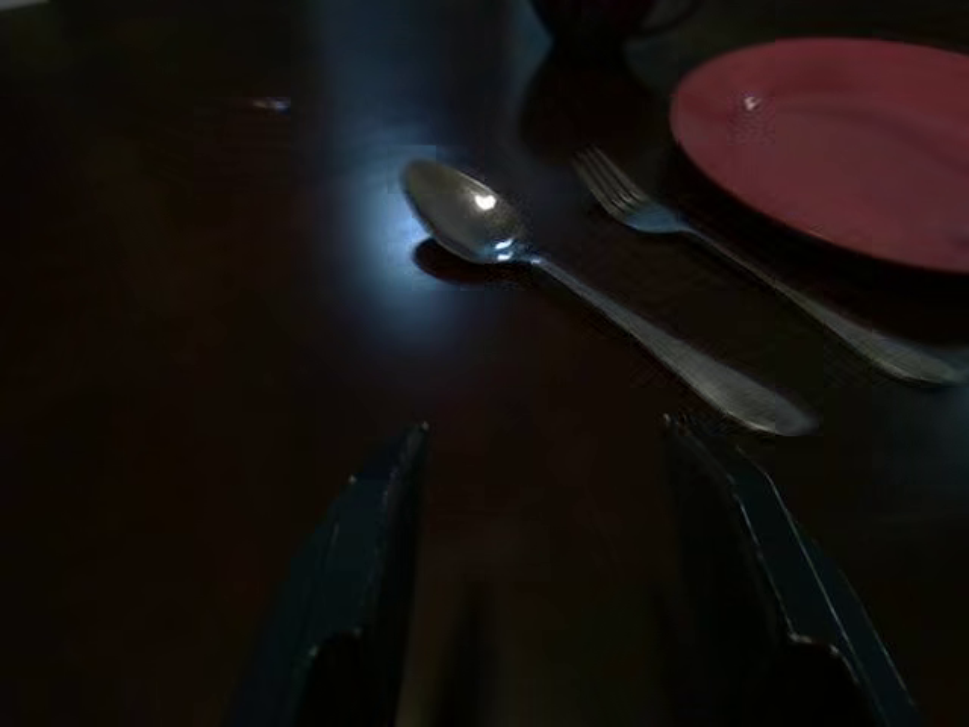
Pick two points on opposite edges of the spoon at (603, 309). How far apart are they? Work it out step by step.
Real size ≈ 18.6 cm
Endpoints: (403, 175), (792, 435)
Apparent size = √((792 − 403)² + (435 − 175)²) = 468 px
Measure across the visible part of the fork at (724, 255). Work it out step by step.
Real size ≈ 18.6 cm
Endpoints: (574, 164), (936, 384)
Apparent size = √((936 − 574)² + (384 − 164)²) = 424 px
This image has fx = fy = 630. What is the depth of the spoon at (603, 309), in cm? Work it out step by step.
Depth = focal length × real size ÷ apparent size = 630 × 18.6 ÷ 468 = 25.0 cm
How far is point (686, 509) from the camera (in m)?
0.096
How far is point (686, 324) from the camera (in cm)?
23.5
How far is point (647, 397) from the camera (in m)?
0.211
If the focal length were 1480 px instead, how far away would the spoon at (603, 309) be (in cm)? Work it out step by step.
Depth = focal length × real size ÷ apparent size = 1480 × 18.6 ÷ 468 = 58.8 cm
